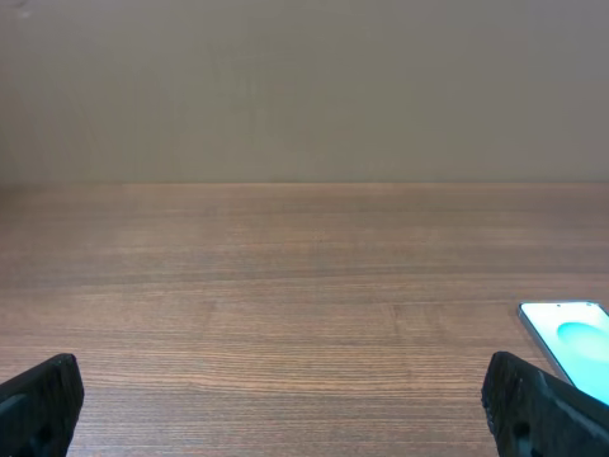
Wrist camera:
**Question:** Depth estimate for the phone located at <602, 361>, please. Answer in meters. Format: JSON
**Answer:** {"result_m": 0.309}

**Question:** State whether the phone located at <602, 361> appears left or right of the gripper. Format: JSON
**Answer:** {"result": "right"}

